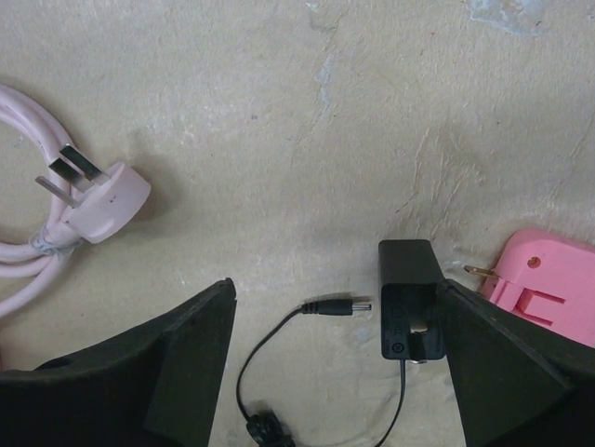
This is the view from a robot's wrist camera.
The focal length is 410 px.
answer left or right: which way must the metal prong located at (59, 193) move to be horizontally centred in the image? Answer: right
In this image, should the gripper shift left or right to widen the gap between itself and the plug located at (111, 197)? Answer: right
